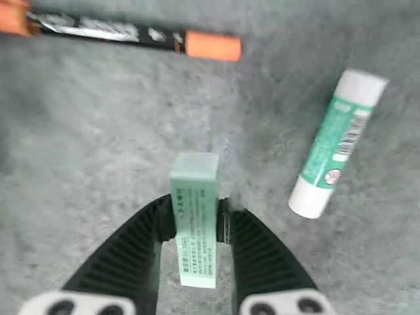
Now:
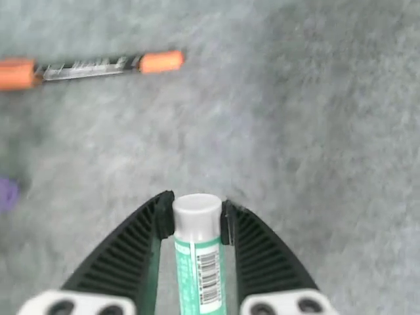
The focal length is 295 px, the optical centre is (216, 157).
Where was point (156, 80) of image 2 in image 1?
[199, 67]
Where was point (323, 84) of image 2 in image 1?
[406, 123]
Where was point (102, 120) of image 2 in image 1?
[114, 102]
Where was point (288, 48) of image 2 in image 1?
[381, 67]
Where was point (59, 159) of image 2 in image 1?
[47, 139]
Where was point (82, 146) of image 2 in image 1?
[81, 129]
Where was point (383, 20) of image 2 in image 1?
out of view
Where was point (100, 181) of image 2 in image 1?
[96, 176]
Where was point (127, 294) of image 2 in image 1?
on the gripper
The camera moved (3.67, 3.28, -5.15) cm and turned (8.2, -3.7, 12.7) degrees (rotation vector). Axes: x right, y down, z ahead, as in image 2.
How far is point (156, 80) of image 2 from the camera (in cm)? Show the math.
Match in image 1: (199, 67)
Lens distortion: small
Corrected for the turn = (199, 67) rotated by (-8.2, 3.7, -12.7) degrees = (204, 115)
Shift in x = 204 − 156 = 48 px
Pixels from centre = 204 − 216 = -12 px
Depth = (focal length × move right − pixels from centre × move ahead) ÷ shift = (295 × 3.67 − (-12) × (-5.15)) ÷ 48 = (1082.65 − 61.8) ÷ 48 = 1020.85 ÷ 48 = 21.3 cm
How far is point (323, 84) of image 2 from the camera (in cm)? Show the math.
Match in image 1: (406, 123)
Lens distortion: small
Corrected for the turn = (406, 123) rotated by (-8.2, 3.7, -12.7) degrees = (423, 120)
Shift in x = 423 − 323 = 100 px
Pixels from centre = 423 − 216 = 207 px
Depth = (focal length × move right − pixels from centre × move ahead) ÷ shift = (295 × 3.67 − 207 × (-5.15)) ÷ 100 = (1082.65 − (-1066.05)) ÷ 100 = 2148.7 ÷ 100 = 21.5 cm
